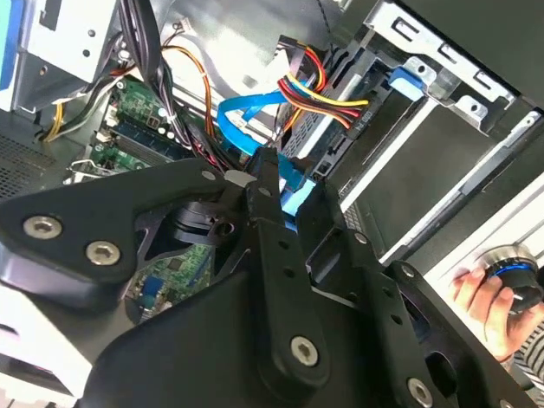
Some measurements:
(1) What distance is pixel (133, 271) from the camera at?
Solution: 66 mm
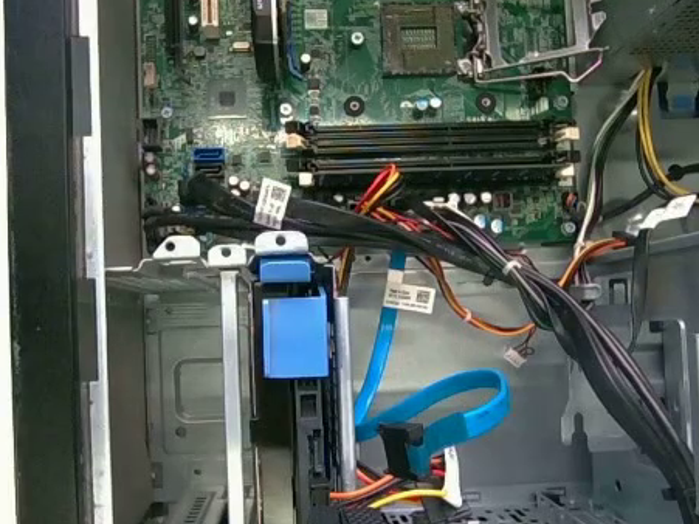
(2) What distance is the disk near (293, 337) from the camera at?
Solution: 200 mm
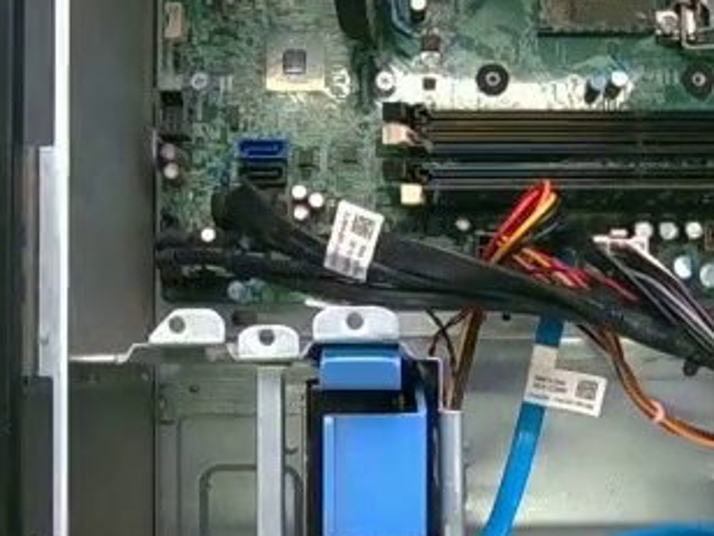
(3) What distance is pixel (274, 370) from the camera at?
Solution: 191 mm
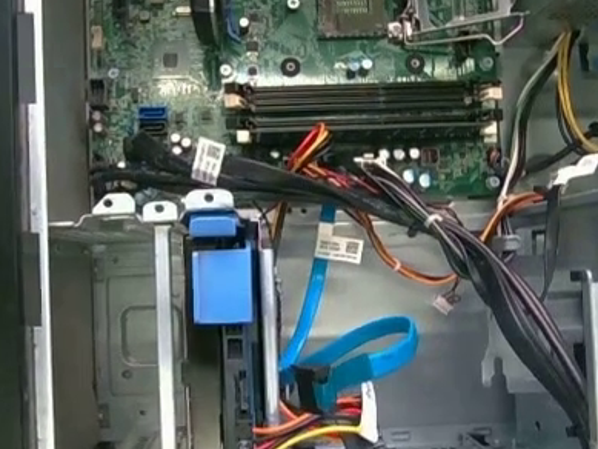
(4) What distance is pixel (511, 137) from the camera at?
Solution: 384 mm
